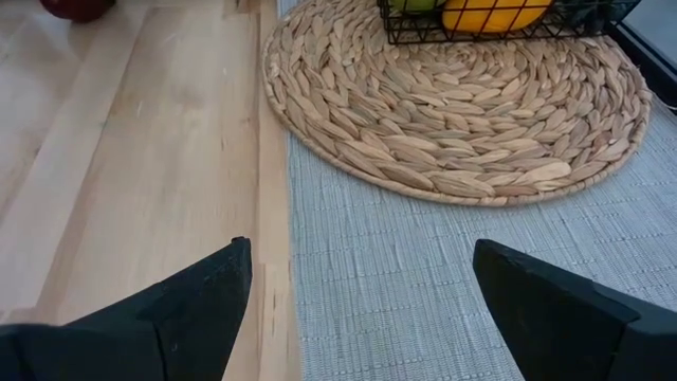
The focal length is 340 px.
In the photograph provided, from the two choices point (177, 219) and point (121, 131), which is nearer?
point (177, 219)

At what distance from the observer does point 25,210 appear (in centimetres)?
25.3

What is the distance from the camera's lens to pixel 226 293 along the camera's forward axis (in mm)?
85

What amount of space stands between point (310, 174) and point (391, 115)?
0.290 feet

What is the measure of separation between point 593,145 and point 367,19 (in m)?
0.26

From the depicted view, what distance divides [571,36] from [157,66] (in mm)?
440

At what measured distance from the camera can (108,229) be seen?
24.5 centimetres

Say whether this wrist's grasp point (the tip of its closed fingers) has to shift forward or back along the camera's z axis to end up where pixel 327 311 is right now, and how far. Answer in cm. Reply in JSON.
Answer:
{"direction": "forward", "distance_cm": 10.3}

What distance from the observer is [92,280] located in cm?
22.3

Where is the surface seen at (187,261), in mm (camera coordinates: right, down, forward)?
(-100, 47, 231)

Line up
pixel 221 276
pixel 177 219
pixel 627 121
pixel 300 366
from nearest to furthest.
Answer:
1. pixel 221 276
2. pixel 300 366
3. pixel 177 219
4. pixel 627 121

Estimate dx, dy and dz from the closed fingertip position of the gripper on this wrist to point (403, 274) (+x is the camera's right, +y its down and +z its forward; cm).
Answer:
(3.4, 3.5, 11.8)

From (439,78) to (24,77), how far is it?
0.41m

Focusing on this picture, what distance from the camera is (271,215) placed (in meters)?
0.25

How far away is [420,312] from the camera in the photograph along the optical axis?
0.698ft

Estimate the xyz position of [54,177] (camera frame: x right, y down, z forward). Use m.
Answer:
(-0.224, -0.012, 0.271)

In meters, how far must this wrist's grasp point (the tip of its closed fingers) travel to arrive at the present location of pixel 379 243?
0.13

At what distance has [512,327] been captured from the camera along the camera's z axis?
8.8 cm

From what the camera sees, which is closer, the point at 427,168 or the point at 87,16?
the point at 427,168

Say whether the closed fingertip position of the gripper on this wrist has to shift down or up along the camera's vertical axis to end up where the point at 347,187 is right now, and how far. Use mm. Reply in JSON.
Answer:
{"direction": "up", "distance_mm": 22}

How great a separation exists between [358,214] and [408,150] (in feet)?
0.22

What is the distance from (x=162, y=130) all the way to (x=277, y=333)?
206 millimetres

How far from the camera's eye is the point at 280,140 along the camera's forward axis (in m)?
0.29

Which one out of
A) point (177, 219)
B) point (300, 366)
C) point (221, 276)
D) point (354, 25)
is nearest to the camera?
point (221, 276)

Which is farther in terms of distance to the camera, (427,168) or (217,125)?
(217,125)

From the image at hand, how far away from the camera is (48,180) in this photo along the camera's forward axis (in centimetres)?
26.9

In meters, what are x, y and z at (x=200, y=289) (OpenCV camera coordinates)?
(-0.028, 0.020, 0.072)
